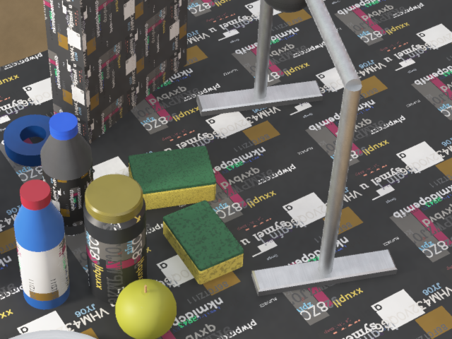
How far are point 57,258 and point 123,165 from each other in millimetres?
232

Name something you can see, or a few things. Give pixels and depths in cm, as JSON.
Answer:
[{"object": "bottle", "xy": [41, 247], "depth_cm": 118.3}]

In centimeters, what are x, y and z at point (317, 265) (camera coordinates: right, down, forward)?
(10.2, 10.7, 129.7)

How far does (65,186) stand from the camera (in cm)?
127.2

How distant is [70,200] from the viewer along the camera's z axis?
1289mm

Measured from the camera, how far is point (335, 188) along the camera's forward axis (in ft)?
3.903

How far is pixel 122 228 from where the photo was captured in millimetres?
1171

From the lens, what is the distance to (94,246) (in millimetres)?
1199

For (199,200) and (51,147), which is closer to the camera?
(51,147)

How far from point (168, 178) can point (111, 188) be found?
17.6 cm

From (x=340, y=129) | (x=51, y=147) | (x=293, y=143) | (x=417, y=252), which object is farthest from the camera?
(x=293, y=143)

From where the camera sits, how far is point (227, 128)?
4.802 feet

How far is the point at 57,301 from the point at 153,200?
0.174 metres

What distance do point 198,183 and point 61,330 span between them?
0.808 ft

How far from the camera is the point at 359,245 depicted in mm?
1336

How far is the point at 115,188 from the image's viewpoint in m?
1.182

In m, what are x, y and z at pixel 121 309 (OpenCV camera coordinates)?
(-0.108, 0.145, 1.203)
